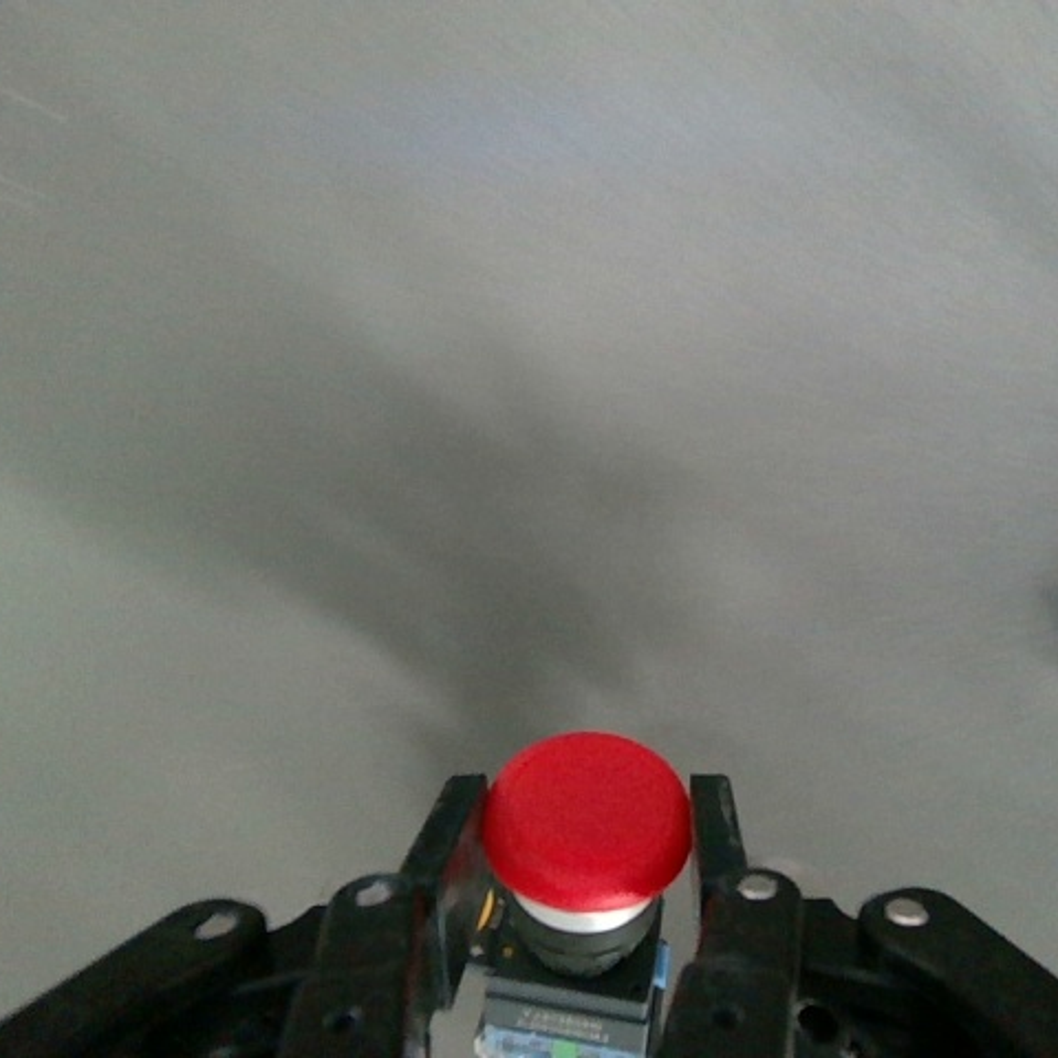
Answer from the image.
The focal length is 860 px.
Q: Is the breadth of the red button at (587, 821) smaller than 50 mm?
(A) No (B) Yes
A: (B) Yes
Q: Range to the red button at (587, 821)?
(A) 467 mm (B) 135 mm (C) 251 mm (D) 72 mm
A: (B) 135 mm
